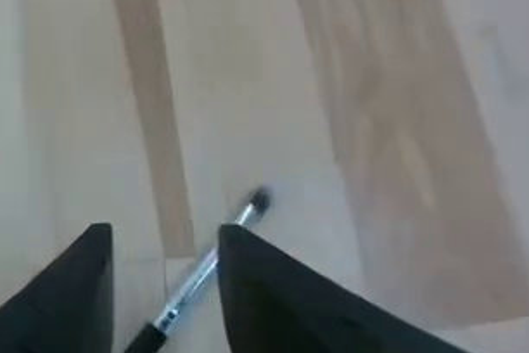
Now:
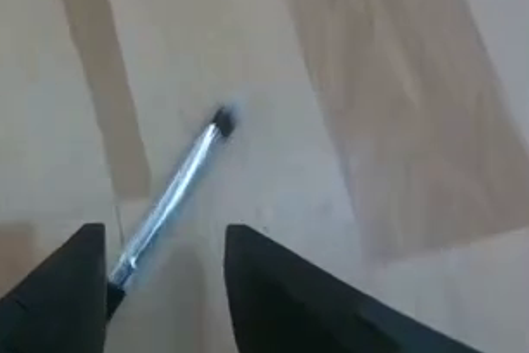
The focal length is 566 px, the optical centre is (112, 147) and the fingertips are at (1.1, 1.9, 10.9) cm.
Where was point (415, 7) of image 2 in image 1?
[435, 117]
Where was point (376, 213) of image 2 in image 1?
[384, 291]
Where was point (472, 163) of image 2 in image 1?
[475, 258]
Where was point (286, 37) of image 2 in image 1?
[320, 132]
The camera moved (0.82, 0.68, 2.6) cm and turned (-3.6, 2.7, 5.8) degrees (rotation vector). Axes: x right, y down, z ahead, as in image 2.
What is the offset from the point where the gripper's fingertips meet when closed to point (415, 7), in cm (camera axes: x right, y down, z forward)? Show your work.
Match in image 1: (435, 117)
Lens distortion: small
With the camera's turn undone = (435, 117) rotated by (3.6, -2.7, -5.8) degrees = (396, 52)
Disparity in y = 52 - 7 = 45 px
Pixels from centre = 52 - 147 = -95 px
Depth = (focal length × move down - pixels from centre × move ahead) / disparity = (566 × 0.68 - (-95) × 2.6) / 45 = (384.88 - (-247)) / 45 = 631.88 / 45 = 14.0 cm
Right of the camera = (x - centre x) × depth / focal length = (415 - 112) × 14.0 / 566 = 7.5 cm
Down from the camera = (y - centre y) × depth / focal length = (7 - 147) × 14.0 / 566 = -3.5 cm
Offset = (right, down, depth) - fingertips = (7.5, -3.5, 14.0) - (1.1, 1.9, 10.9) = (6.4, -5.4, 3.1) cm
Between the fingers? no
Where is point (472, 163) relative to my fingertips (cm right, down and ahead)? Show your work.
Match in image 1: (475, 258)
Lens distortion: small
With the camera's turn undone = (475, 258) rotated by (3.6, -2.7, -5.8) degrees = (443, 184)
Disparity in x = 443 - 472 = -29 px
Pixels from centre = 443 - 112 = 331 px
Depth = (focal length × move right - pixels from centre × move ahead) / disparity = (566 × 0.82 - 331 × 2.6) / (-29) = (464.12 - 860.6) / (-29) = -396.48 / (-29) = 13.7 cm
Right of the camera = (x - centre x) × depth / focal length = (472 - 112) × 13.7 / 566 = 8.7 cm
Down from the camera = (y - centre y) × depth / focal length = (163 - 147) × 13.7 / 566 = 0.4 cm
Offset = (right, down, depth) - fingertips = (8.7, 0.4, 13.7) - (1.1, 1.9, 10.9) = (7.6, -1.5, 2.8) cm
Between the fingers? no
